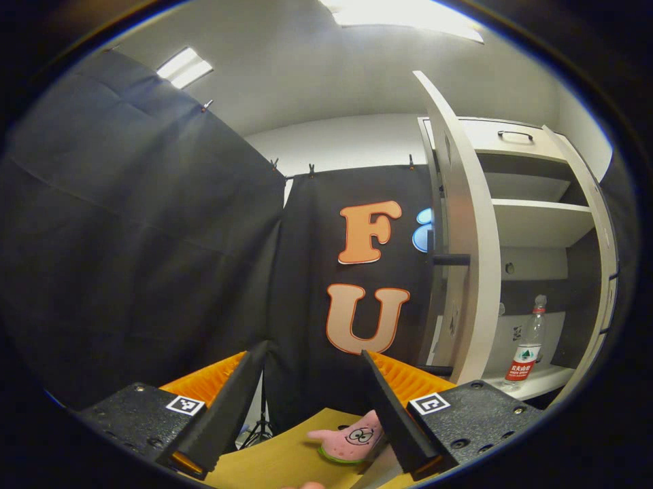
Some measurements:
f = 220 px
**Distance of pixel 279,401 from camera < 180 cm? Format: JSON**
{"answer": true}

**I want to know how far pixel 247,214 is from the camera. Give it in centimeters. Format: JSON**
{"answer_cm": 77.2}

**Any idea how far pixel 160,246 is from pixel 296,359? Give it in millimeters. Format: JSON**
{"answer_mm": 762}

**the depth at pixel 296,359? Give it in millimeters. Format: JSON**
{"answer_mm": 831}

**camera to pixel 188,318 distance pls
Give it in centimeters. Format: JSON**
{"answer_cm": 48.7}

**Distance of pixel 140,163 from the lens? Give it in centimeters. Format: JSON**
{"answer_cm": 33.5}

